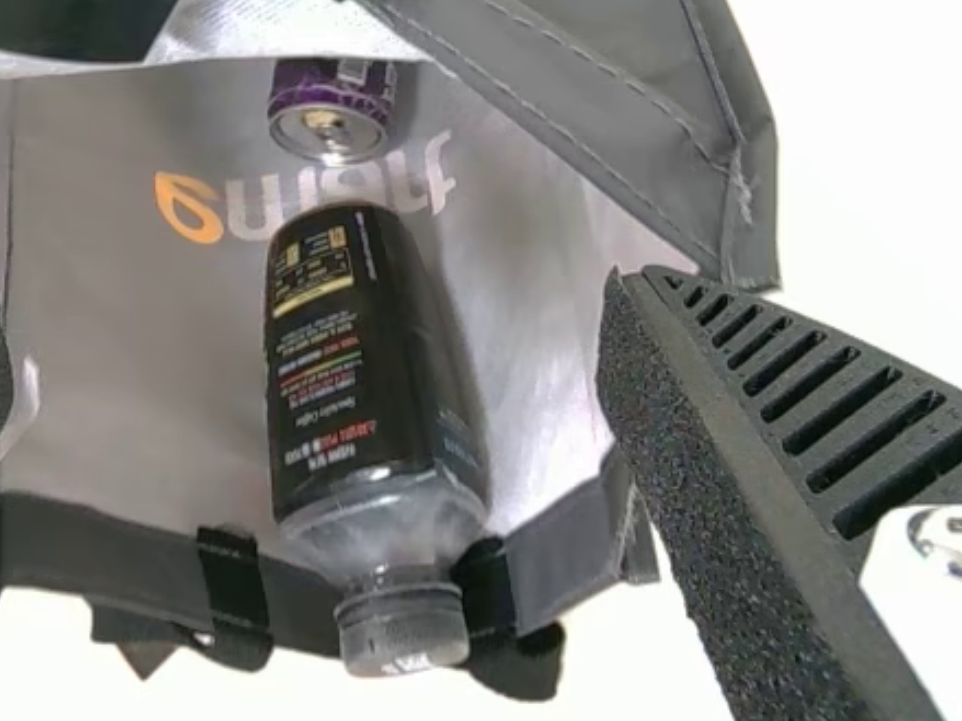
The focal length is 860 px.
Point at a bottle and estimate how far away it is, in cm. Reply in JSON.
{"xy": [375, 459], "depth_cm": 28.0}
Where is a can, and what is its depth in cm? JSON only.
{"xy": [331, 104], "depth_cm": 34.9}
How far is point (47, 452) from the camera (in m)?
0.248
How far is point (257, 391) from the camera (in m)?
0.324
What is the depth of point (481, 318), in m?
0.317
